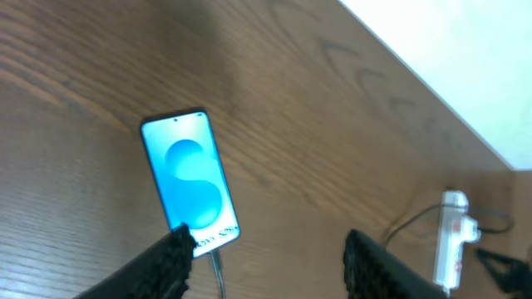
### How far in the gripper's pointing direction does the phone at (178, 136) lie beyond the fingertips (centimeters)?
around 20.0 cm

### Operator question: is the phone on the right of the gripper? Answer yes or no.
no

